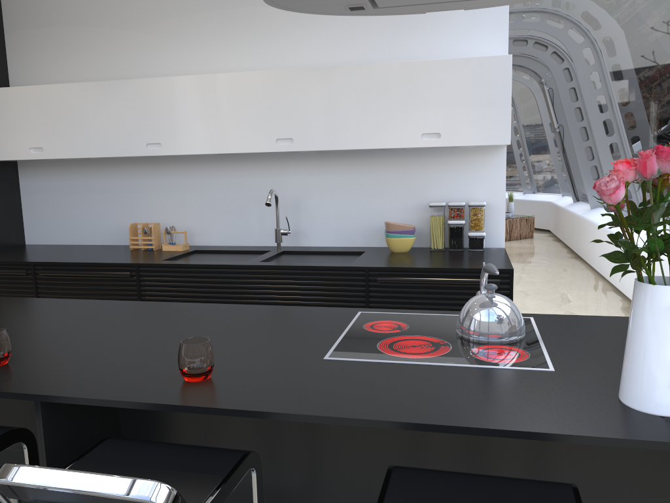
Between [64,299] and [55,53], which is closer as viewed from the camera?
[64,299]

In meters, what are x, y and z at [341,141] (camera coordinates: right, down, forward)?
(0.04, -0.70, 3.66)

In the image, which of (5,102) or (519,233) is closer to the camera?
(5,102)

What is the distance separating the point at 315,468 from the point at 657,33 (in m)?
5.00

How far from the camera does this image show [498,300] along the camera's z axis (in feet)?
6.09

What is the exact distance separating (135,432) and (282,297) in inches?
64.7

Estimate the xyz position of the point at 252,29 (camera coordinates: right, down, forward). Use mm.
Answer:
(-571, -1540, 4034)

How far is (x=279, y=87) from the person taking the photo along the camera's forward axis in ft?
12.1

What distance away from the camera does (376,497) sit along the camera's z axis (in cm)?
166

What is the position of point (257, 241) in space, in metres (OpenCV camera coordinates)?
(-0.57, -0.07, 4.25)

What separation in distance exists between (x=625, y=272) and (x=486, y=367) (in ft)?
1.57

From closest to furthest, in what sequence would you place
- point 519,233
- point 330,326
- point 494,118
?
1. point 330,326
2. point 494,118
3. point 519,233

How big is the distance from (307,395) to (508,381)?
516 mm

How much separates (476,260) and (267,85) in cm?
171

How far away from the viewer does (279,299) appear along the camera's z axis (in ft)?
11.2

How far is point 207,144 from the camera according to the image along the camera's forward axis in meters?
3.87

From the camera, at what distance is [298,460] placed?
5.58 ft

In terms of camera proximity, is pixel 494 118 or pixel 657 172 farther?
pixel 494 118

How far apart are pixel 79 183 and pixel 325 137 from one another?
83.0 inches

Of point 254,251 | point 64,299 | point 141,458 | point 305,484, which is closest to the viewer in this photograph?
point 141,458

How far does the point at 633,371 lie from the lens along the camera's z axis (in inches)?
51.3

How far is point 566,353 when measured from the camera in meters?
1.70

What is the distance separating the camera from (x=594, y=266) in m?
7.40
